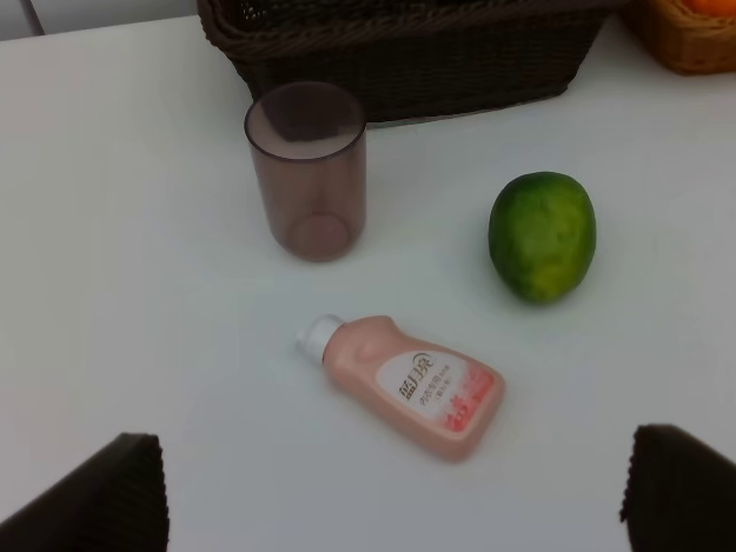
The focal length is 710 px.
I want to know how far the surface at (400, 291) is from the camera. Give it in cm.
45.4 cm
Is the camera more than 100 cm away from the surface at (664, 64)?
no
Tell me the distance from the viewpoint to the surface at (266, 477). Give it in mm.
382 mm
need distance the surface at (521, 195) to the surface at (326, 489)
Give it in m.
0.202 m
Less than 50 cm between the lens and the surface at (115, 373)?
yes
